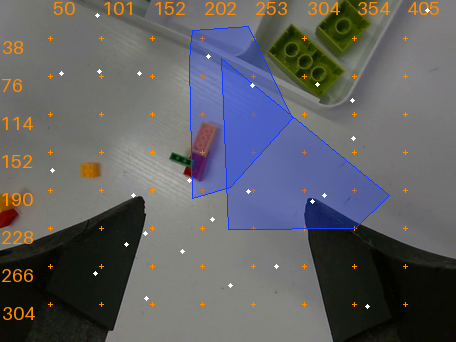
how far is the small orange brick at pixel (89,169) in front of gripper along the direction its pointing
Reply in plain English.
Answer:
The forward offset of the small orange brick at pixel (89,169) from the gripper's fingertips along the gripper's axis is 0.119 m.
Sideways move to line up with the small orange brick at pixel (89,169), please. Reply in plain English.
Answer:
The left-right offset of the small orange brick at pixel (89,169) with respect to the end effector is 0.159 m to the left.
